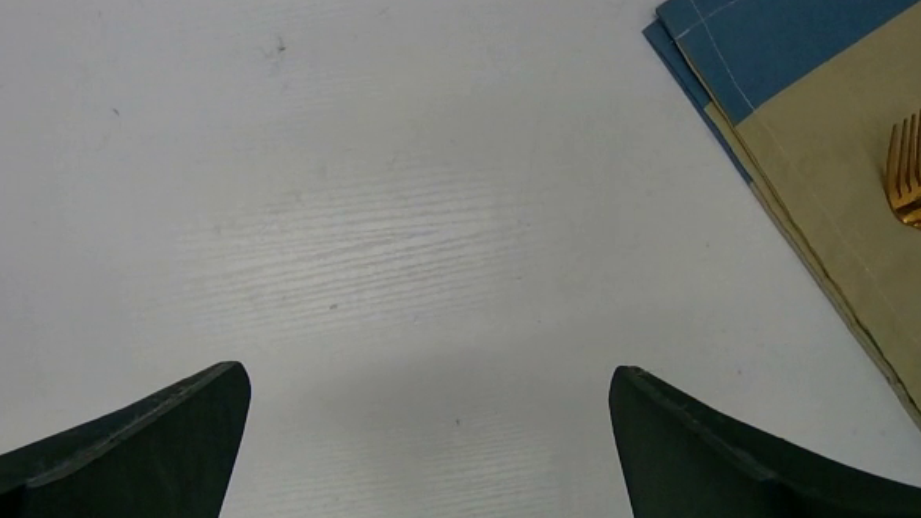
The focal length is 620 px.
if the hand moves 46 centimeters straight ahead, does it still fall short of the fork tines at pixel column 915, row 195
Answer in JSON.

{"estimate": false}

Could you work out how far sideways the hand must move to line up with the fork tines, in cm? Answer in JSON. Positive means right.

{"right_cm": 26.8}

